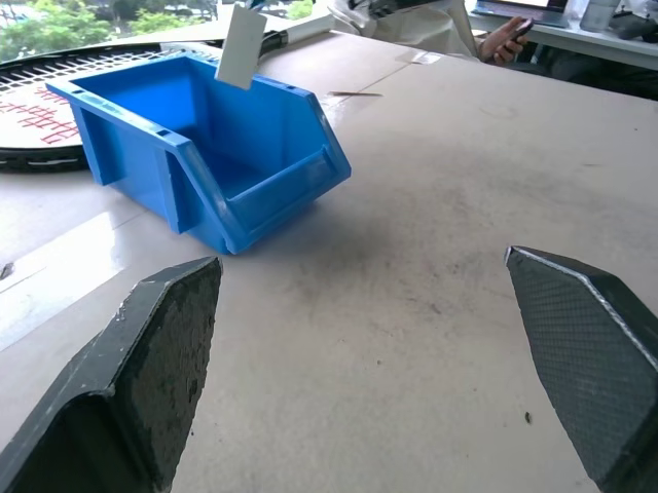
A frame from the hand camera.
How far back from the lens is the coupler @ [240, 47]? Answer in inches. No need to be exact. 9 inches
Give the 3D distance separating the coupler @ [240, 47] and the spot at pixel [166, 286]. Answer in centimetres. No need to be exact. 21 centimetres
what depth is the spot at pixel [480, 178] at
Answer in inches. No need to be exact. 13 inches
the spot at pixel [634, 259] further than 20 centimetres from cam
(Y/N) Y
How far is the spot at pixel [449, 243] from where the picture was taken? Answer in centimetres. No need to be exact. 27 centimetres
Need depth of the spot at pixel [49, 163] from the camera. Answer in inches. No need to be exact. 11 inches
